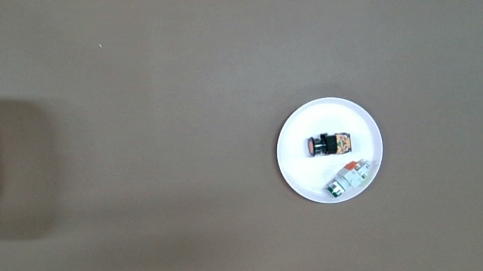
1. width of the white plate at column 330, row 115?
The white plate at column 330, row 115: about 7.3 in.
